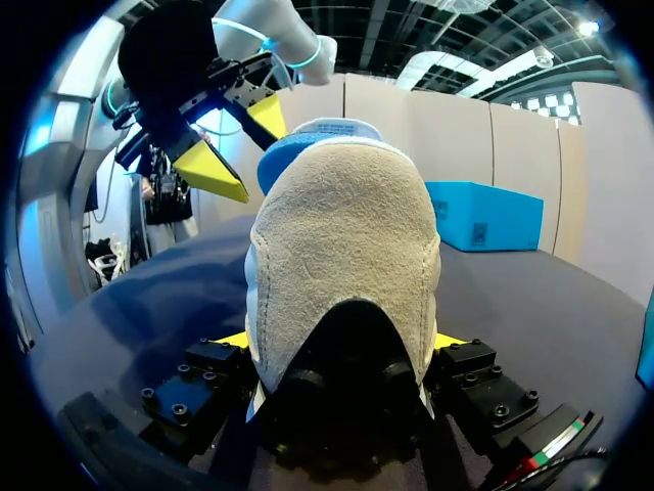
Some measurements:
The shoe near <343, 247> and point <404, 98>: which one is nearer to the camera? Closer: the shoe near <343, 247>
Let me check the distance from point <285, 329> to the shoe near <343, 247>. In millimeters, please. That's roughly 33 mm.
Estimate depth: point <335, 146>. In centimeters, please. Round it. 7 cm from the camera.
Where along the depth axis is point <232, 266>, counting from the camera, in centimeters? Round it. 30 cm or so.
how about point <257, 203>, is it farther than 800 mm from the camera Yes.
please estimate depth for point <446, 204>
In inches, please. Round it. 17 in or so.
